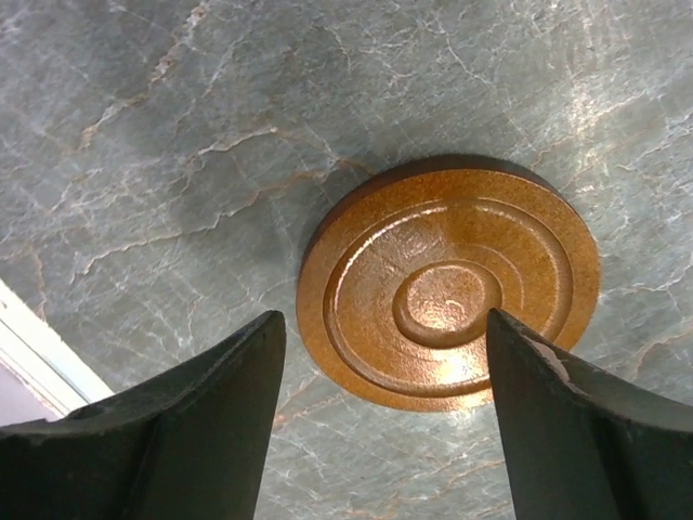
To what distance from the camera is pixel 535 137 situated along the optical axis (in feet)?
0.47

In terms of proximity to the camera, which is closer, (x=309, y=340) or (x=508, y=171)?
(x=508, y=171)

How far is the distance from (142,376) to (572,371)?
0.17 m

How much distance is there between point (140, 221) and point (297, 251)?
0.05 meters

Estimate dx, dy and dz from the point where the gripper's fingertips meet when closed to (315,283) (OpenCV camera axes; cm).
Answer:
(-2.2, -1.1, 1.1)

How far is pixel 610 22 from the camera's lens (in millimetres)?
126

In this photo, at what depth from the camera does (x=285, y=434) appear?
8.65 inches

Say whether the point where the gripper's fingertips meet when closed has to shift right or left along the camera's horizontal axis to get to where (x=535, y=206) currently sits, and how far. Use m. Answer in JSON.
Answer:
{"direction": "right", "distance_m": 0.049}

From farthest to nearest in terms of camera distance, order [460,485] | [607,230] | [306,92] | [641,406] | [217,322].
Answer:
[460,485] > [217,322] > [607,230] > [306,92] > [641,406]

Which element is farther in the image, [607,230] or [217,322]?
[217,322]

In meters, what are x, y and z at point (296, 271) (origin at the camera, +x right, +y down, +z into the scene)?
(-0.018, 0.004, 0.171)

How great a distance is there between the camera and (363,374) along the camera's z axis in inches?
7.28

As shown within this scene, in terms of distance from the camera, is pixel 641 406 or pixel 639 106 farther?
pixel 639 106

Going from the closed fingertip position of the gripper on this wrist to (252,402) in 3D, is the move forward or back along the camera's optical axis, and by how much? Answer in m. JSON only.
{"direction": "back", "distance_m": 0.034}

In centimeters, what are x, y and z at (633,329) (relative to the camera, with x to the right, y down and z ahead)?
(12.3, 3.0, 18.8)

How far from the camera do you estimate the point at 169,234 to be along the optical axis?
0.533 feet

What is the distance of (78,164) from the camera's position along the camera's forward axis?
0.490ft

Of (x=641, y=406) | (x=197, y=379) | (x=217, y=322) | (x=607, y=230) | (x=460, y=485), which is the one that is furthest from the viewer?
(x=460, y=485)

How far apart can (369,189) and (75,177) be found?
0.299 feet

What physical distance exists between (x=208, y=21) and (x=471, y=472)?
0.763 feet

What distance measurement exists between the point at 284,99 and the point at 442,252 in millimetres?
70

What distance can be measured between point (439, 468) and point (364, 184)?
0.535ft

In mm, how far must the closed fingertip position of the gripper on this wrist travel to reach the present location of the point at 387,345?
31

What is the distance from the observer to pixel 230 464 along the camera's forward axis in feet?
0.33

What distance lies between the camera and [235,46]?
0.430ft

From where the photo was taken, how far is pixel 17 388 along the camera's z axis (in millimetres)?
224

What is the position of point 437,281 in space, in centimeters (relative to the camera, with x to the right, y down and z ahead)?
(3.3, 0.7, 16.4)
